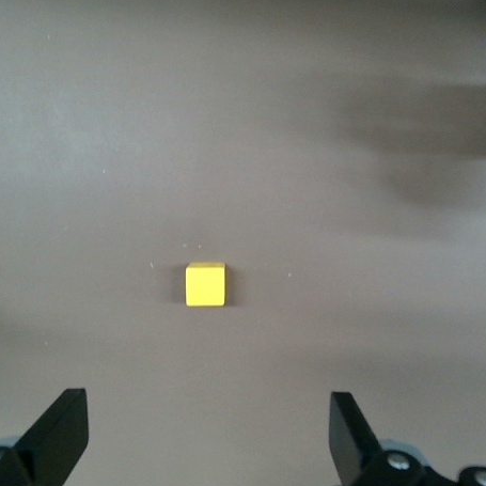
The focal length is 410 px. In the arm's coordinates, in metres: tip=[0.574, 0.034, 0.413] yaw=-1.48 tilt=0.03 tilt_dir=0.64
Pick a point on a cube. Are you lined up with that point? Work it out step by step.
Cube: at (205, 284)
Spot straight below the gripper: (234, 268)
Gap right in the image ≈ -0.036 m
Gap up in the image ≈ -0.015 m
Image right, in the arm's axes = (cos(yaw), sin(yaw)) = (cos(-1.48), sin(-1.48)) = (0.091, -0.996)
Image up, in the arm's axes = (-sin(yaw), cos(yaw)) = (0.996, 0.091)
Move = gap right × image right + gap up × image up = -0.036 × (0.091, -0.996) + (-0.015) × (0.996, 0.091) = (-0.018, 0.034) m
Goal = tip + move = (0.574, 0.034) + (-0.018, 0.034) = (0.556, 0.068) m
Distance to move = √((-0.018)² + 0.034²) = 0.038 m
Lined up (within 0.02 m)? 0.038 ≥ 0.02, so no
